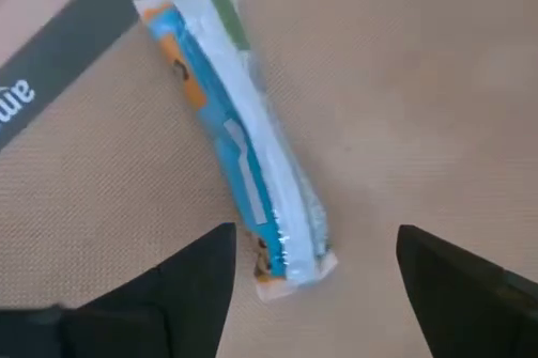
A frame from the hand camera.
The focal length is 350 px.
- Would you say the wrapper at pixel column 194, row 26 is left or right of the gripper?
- The wrapper at pixel column 194, row 26? left.
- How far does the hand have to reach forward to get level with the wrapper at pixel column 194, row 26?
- The wrapper at pixel column 194, row 26 is 50 millimetres ahead.
